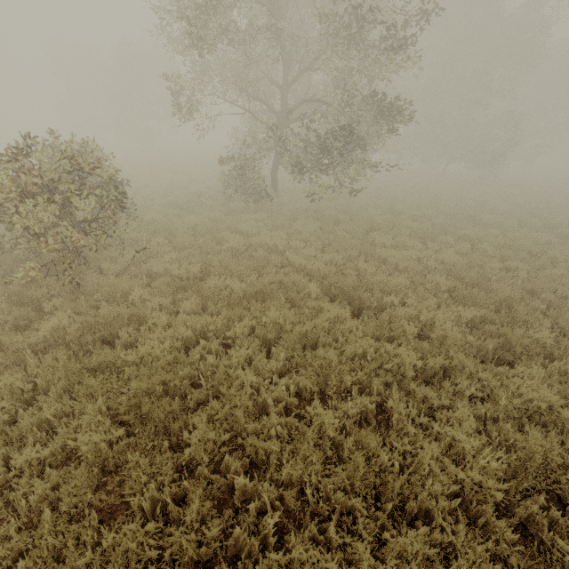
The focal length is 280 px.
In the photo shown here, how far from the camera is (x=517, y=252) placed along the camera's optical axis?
33.3 ft

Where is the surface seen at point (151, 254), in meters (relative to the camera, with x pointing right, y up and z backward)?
(-3.84, 0.86, -8.22)

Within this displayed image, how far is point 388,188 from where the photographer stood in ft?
69.3

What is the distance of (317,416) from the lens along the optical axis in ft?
12.4

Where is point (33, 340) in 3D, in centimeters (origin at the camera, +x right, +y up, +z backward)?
(-403, -91, -457)

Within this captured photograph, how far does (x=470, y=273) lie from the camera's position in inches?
301

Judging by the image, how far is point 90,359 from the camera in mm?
4594

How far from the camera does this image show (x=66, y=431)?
11.1 feet

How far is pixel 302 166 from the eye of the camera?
37.2 ft

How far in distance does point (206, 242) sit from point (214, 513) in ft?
21.6

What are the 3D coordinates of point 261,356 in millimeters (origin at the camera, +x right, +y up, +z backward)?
(-368, -1162, -4621)

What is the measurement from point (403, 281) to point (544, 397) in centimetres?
353

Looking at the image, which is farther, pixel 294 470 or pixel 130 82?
pixel 130 82

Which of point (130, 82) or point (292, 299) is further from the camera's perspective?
point (130, 82)

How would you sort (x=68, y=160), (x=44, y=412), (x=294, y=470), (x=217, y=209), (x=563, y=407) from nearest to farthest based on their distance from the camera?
(x=294, y=470) < (x=44, y=412) < (x=563, y=407) < (x=68, y=160) < (x=217, y=209)

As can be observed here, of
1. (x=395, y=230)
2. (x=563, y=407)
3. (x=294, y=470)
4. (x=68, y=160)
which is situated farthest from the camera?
(x=395, y=230)

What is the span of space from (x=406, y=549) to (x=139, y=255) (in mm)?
7587

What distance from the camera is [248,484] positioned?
123 inches

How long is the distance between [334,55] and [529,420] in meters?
12.8

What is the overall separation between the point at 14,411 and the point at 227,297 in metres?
3.82

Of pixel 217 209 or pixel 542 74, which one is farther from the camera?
pixel 542 74

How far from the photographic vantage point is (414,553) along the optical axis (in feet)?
8.75
